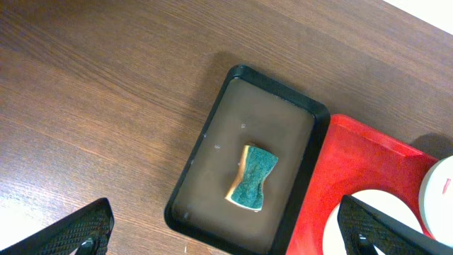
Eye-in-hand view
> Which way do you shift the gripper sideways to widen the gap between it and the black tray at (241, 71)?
Left.
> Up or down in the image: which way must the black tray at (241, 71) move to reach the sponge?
Down.
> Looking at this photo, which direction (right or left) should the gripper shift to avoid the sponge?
Left.
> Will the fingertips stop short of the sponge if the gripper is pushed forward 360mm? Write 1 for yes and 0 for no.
0
